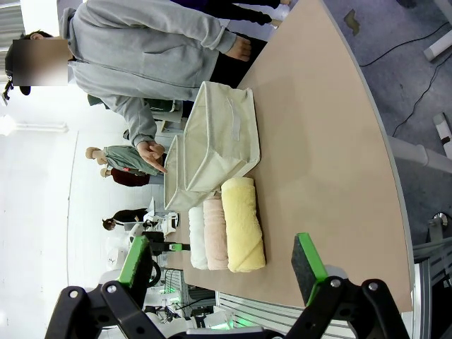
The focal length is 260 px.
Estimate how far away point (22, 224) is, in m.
3.77
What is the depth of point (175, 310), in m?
2.03
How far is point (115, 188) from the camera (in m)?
4.92
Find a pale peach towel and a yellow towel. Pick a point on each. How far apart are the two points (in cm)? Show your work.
Pale peach towel: at (214, 213), depth ≈ 72.0 cm
Yellow towel: at (245, 245), depth ≈ 53.1 cm
Difference in the image plane ≈ 8.5 cm
Depth difference = 72.0 − 53.1 = 18.9 cm
Straight-line distance = √(difference in the image plane² + depth difference²) = √(8.5² + 18.9²) = 20.7 cm
